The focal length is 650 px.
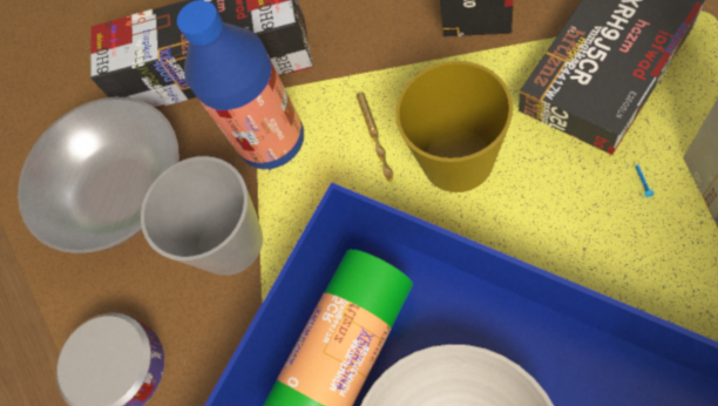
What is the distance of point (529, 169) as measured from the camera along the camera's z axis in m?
0.576

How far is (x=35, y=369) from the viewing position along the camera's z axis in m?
1.615

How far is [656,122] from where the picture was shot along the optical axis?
0.573m

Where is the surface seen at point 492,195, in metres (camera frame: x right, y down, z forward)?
(0.117, -0.006, 0.573)

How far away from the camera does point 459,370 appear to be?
49.0cm

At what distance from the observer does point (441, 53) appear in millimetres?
643

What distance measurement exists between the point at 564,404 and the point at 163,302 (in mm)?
353

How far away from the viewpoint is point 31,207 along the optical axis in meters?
0.614

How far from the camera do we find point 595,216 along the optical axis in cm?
54.8

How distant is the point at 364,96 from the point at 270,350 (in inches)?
10.04

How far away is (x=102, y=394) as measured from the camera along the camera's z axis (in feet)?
1.725

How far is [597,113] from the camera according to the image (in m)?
0.547

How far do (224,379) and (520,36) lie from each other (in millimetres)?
416

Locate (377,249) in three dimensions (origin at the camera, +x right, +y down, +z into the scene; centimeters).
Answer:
(1.6, 4.1, 56.8)

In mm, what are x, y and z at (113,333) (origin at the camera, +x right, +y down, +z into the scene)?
(-207, 110, 546)
